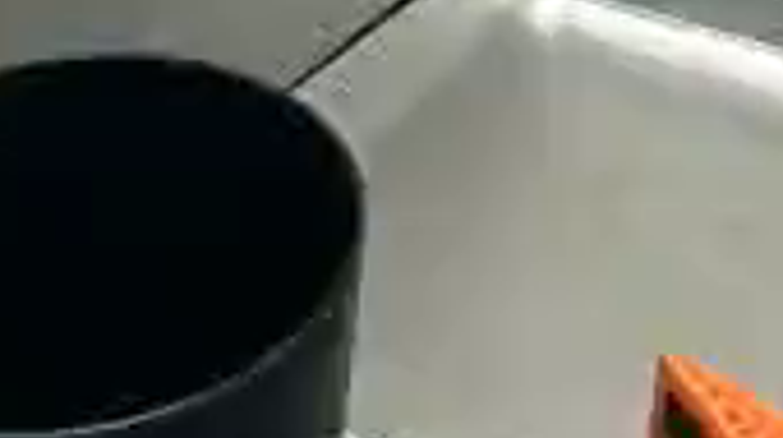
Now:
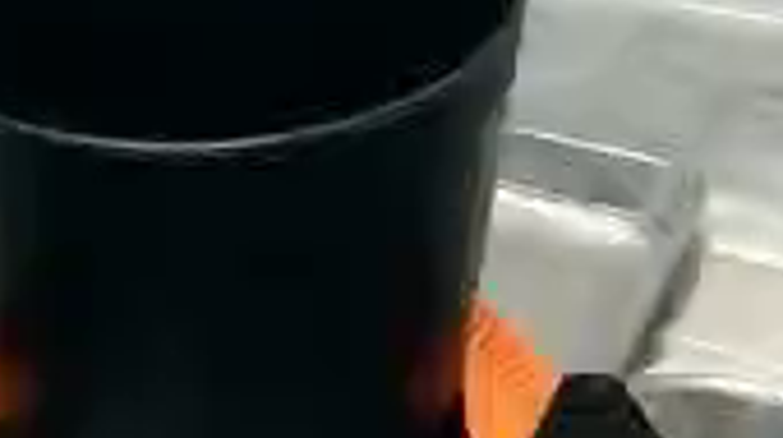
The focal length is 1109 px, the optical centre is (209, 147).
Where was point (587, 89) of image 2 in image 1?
out of view
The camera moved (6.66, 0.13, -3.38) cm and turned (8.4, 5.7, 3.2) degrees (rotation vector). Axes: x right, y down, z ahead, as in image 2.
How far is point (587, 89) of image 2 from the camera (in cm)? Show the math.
Same point in image 1: out of view, so can't triangulate
Estimated depth: about 53.7 cm
